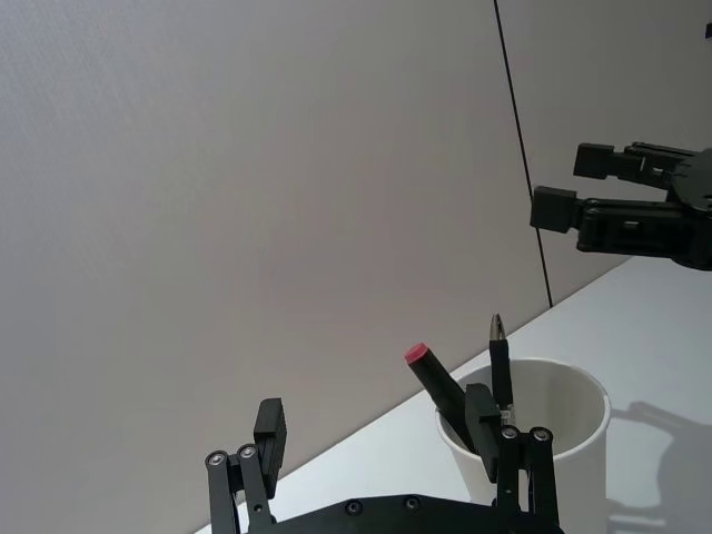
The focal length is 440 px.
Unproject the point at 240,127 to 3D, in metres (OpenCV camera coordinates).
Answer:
(-0.089, -0.101, 0.332)

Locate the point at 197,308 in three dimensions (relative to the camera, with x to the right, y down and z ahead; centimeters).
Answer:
(-12.2, 3.6, 33.4)

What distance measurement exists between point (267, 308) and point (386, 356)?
0.130 metres

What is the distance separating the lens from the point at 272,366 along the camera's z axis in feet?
1.208

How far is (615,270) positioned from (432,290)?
29.5 centimetres

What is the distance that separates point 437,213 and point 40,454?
14.55 inches

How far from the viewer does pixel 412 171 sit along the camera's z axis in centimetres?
40.9

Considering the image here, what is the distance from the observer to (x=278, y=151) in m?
0.348

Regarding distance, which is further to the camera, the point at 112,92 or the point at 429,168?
the point at 429,168

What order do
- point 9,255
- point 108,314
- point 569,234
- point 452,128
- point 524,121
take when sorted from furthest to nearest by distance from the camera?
point 569,234
point 524,121
point 452,128
point 108,314
point 9,255

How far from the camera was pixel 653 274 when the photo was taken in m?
0.542

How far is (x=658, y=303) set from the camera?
48.4cm

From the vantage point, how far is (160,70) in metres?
0.302

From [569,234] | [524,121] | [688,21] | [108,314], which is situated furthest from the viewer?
[688,21]

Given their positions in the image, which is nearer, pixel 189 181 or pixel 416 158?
pixel 189 181

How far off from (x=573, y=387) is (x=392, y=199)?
22.2 centimetres

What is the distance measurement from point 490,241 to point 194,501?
36.6cm

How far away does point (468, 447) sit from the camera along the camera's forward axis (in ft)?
0.770

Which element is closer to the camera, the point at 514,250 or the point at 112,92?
the point at 112,92

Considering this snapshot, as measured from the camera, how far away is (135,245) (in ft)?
1.012

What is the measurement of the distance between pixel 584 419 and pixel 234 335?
25.1cm

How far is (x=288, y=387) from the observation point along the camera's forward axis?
378 mm

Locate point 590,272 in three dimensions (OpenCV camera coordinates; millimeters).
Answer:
(298, 14, 560)
